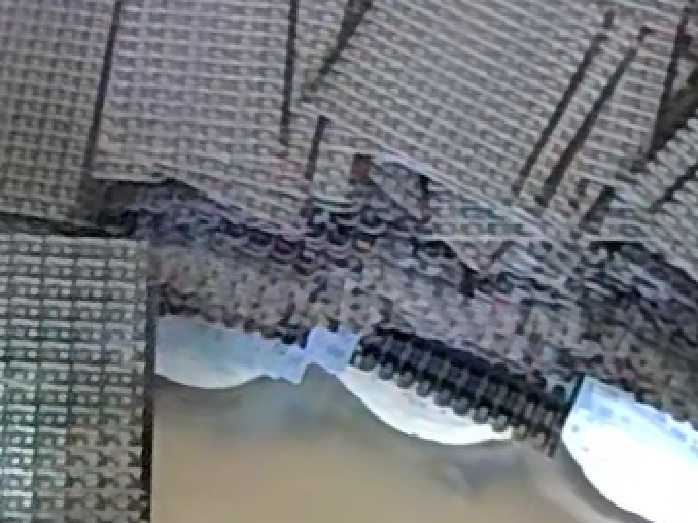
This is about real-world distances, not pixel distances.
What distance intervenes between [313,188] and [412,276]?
2.55 inches

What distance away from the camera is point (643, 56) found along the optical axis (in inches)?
23.03

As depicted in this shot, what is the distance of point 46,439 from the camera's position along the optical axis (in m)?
0.430

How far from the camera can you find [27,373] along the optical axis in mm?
431

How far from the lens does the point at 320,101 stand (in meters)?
0.548

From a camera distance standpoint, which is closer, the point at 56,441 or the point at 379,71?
the point at 56,441

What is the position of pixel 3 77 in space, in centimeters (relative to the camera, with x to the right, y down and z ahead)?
(-15.6, -8.3, 53.2)

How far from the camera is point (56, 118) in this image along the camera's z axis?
0.530m

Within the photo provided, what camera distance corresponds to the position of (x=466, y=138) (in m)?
0.551

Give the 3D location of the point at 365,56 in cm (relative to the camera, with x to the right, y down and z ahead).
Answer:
(0.6, -9.2, 56.1)

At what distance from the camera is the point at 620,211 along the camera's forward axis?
1.817 feet

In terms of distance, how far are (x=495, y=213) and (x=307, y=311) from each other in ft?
0.309

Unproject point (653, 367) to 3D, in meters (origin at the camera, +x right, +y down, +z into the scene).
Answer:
(0.138, 0.050, 0.563)

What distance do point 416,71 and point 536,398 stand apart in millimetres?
169

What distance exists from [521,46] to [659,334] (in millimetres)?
146

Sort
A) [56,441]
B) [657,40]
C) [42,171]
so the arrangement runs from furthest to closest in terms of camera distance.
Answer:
1. [657,40]
2. [42,171]
3. [56,441]

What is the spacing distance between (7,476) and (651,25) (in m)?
0.364

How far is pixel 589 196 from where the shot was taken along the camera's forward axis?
1.809 ft

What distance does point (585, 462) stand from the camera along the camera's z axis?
2.063 ft

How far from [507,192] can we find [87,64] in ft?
0.644

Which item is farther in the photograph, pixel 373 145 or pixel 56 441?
pixel 373 145

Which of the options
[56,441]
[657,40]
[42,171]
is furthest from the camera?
[657,40]
